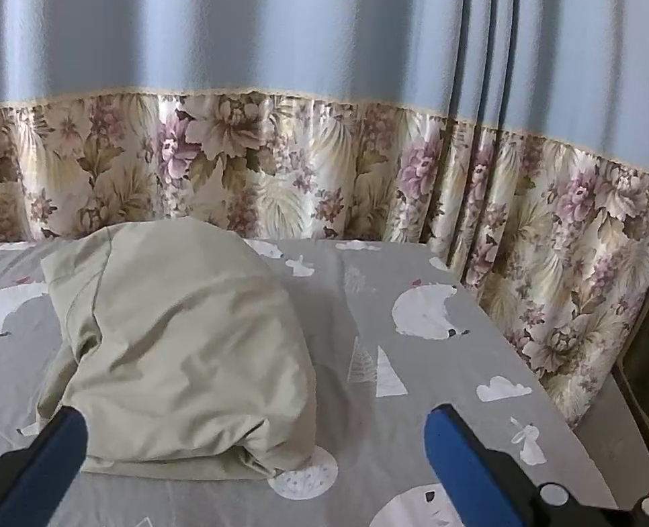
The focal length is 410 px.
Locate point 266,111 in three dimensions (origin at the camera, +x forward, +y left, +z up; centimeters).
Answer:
(69.8, 9.6, 27.1)

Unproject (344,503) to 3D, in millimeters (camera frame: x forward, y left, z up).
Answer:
(288, -23, -188)

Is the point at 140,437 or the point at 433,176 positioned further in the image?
the point at 433,176

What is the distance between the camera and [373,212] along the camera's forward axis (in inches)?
33.12

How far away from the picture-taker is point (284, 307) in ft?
1.226

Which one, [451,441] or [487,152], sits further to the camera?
[487,152]

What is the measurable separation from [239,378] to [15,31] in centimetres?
65.8

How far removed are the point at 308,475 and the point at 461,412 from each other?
0.179m

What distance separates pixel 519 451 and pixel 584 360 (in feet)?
2.262

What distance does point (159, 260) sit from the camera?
0.339 m

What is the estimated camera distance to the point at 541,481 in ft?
1.042

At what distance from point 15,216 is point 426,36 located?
33.71 inches

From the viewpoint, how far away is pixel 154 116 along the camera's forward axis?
0.645m

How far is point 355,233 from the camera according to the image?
84.6cm

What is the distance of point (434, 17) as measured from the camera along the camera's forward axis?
61.2 centimetres

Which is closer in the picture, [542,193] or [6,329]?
[6,329]

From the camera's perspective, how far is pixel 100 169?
661mm
